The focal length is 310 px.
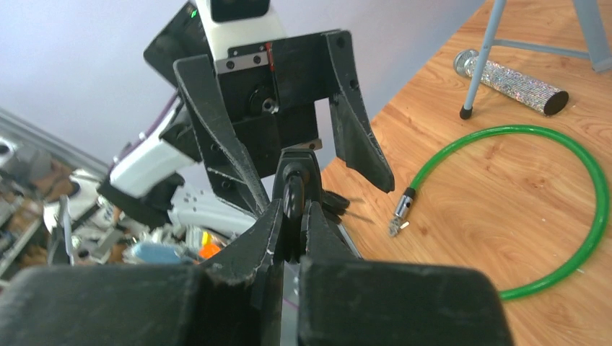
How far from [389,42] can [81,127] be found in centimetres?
73.0

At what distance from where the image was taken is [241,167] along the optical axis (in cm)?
18.8

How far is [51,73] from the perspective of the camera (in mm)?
607

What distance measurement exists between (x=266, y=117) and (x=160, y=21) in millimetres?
524

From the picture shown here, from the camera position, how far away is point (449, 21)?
0.757m

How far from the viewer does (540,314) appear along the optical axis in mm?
346

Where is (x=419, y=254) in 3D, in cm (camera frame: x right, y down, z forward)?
(18.6, 13.2, 49.2)

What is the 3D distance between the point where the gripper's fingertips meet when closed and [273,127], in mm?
103

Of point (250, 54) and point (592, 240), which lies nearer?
point (250, 54)

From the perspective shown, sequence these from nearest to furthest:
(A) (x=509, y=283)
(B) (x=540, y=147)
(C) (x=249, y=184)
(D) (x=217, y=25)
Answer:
(C) (x=249, y=184), (D) (x=217, y=25), (A) (x=509, y=283), (B) (x=540, y=147)

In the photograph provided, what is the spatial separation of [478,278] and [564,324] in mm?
422

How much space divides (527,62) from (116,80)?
0.792 metres

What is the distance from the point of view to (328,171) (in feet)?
2.612

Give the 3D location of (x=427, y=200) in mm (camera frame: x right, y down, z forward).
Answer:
(216, 51, 536)

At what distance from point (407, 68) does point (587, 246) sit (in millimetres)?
568

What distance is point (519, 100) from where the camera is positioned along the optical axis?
1.607 feet

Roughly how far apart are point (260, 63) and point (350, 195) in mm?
504

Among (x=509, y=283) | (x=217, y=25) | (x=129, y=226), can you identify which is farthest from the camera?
(x=129, y=226)

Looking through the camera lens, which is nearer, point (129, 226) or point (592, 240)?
point (592, 240)

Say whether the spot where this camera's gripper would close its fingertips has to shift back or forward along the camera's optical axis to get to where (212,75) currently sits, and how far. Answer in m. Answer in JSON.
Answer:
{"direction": "forward", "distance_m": 0.044}

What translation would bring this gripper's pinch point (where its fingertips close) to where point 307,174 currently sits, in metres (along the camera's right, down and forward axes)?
(0.008, -0.017, 0.005)

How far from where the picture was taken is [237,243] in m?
0.092

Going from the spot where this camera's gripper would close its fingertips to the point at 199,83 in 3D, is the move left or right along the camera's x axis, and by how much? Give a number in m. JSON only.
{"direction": "left", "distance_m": 0.058}

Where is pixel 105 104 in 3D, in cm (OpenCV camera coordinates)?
(-42.3, -14.4, 65.7)

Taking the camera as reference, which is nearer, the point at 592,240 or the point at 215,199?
the point at 592,240

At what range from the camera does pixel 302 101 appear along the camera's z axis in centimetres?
23.7

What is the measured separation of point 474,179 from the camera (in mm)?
494
